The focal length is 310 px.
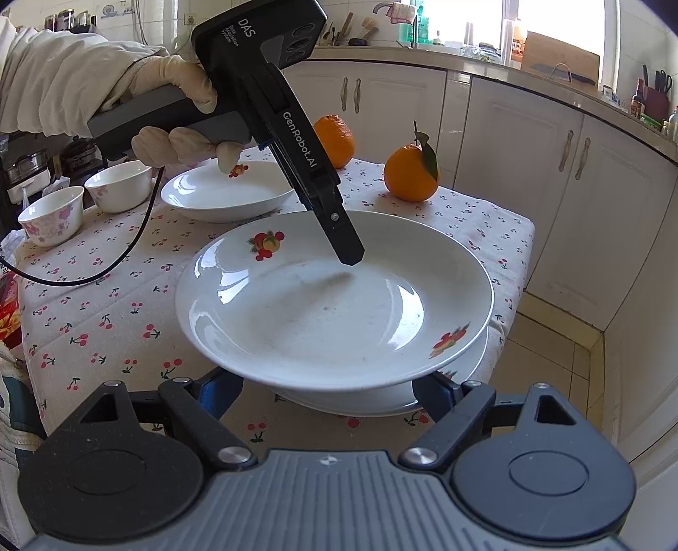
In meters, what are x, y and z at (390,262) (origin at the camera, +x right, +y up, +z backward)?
(0.041, 0.018, -0.203)

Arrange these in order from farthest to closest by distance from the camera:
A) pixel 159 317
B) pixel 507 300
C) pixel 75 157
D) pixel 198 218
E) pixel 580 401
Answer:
pixel 75 157 > pixel 580 401 > pixel 198 218 > pixel 507 300 > pixel 159 317

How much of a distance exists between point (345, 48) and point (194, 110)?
109.2 cm

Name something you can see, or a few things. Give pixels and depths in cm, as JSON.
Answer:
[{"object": "bench", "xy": [106, 305], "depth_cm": 22.8}, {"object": "fruit-printed deep plate", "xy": [331, 322], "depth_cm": 17.0}]

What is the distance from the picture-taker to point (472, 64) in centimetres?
70.7

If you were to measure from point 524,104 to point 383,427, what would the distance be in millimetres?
1024

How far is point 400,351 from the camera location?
150 mm

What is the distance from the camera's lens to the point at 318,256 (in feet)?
0.69

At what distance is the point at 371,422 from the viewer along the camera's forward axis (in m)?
0.16

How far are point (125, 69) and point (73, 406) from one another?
24.9 cm

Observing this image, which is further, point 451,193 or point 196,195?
point 451,193

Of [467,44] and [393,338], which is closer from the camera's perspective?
[393,338]

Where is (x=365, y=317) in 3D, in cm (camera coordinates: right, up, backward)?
(2.1, -1.4, -17.3)

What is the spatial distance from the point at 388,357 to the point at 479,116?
1.01 meters

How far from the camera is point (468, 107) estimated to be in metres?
0.83

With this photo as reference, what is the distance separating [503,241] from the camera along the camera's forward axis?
0.36 m

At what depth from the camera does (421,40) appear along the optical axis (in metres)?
1.12

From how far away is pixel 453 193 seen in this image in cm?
47.3
